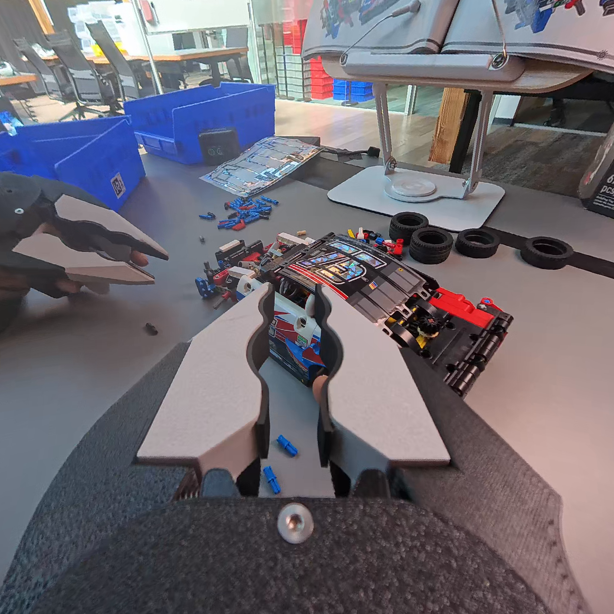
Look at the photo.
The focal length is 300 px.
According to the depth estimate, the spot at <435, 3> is 30.2 centimeters from the camera.
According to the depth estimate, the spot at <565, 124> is 296.6 centimeters from the camera.
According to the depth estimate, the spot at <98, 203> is 26.5 centimeters from the camera.
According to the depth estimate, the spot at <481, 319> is 20.6 centimeters from the camera.
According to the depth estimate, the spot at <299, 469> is 18.4 centimeters from the camera.
